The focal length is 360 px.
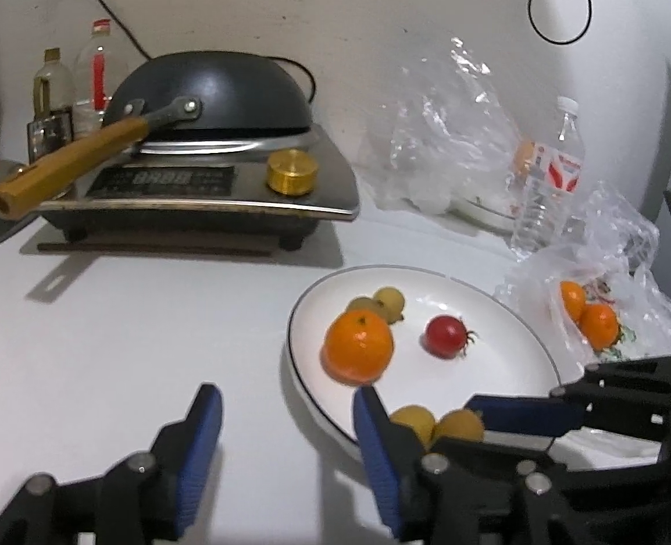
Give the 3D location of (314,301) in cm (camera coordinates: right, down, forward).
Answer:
(-1.3, 1.8, 22.3)

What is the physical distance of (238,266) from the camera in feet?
0.981

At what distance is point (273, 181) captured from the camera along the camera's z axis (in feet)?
0.865

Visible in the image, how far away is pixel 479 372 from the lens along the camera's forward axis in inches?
8.71

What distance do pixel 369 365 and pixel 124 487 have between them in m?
0.142

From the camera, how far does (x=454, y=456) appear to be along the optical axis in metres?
0.125

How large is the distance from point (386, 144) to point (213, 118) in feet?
0.757

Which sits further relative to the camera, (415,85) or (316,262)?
(415,85)

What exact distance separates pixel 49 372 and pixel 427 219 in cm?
46.9

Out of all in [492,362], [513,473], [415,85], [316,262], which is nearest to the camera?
[513,473]

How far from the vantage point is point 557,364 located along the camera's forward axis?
0.747 feet

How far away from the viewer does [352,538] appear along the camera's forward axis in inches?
4.84

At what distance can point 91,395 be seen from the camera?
0.515 feet

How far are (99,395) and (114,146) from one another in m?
0.202

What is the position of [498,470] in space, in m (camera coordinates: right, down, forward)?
(0.063, 0.070, 0.107)

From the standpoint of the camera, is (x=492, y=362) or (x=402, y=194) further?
(x=402, y=194)

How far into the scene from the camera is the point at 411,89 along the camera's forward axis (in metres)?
0.438

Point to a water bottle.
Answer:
[546, 187]
